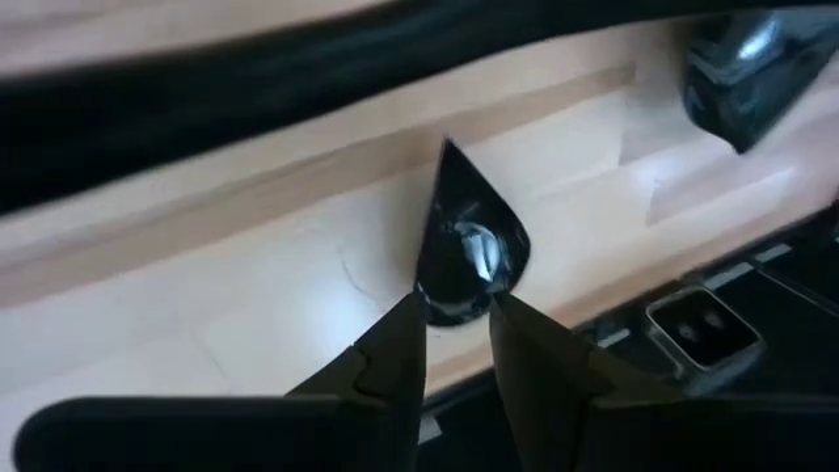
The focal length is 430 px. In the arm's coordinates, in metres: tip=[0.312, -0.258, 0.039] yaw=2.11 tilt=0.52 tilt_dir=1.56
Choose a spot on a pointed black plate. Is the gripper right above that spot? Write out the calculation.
Pointed black plate: at (476, 241)
Going straight down, the gripper lands at: (390, 224)
Error right in the picture ≈ 0.022 m
Error up in the picture ≈ -0.002 m
Picture right, in the arm's axes = (cos(yaw), sin(yaw)) = (cos(2.11), sin(2.11)) = (-0.513, 0.858)
Picture up, in the arm's axes = (-sin(yaw), cos(yaw)) = (-0.858, -0.513)
Move = error right * picture right + error up * picture up = 0.022 * (-0.513, 0.858) + (-0.002) * (-0.858, -0.513) = (-0.010, 0.020) m
New position = tip + move = (0.312, -0.258) + (-0.010, 0.020) = (0.302, -0.238) m
Distance to move = sqrt((-0.010)^2 + 0.020^2) = 0.022 m
Lined up (within 0.02 m)? 0.022 >= 0.02, so no
